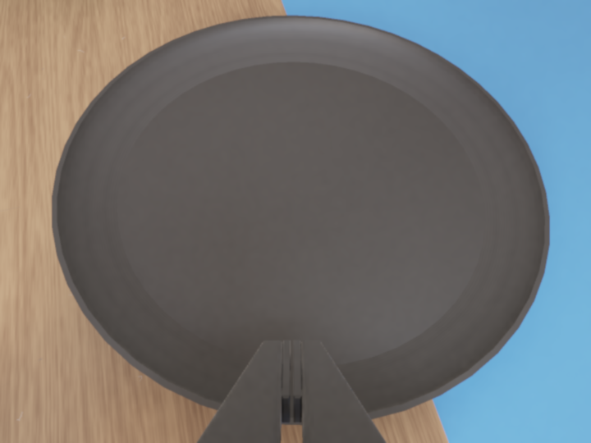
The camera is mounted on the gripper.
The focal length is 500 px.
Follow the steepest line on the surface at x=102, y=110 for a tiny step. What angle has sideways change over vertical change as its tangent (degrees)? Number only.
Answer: 48
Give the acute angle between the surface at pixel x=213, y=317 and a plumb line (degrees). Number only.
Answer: 90
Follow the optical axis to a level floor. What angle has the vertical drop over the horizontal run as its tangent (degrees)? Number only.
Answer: 58
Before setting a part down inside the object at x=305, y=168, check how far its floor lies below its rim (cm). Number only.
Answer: 1.3
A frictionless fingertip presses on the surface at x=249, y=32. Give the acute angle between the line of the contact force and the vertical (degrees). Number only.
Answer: 37
